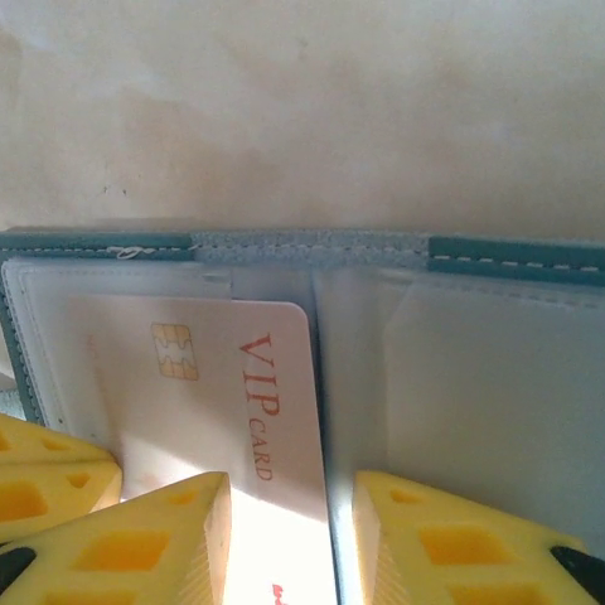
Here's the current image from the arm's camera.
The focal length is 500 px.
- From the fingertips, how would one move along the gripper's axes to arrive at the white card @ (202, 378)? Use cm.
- 1.7 cm to the left / 2.0 cm up / 1.0 cm forward
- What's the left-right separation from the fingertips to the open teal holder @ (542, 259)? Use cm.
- 3.4 cm to the right
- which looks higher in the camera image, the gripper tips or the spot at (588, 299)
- the spot at (588, 299)
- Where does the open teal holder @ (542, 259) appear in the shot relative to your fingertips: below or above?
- above
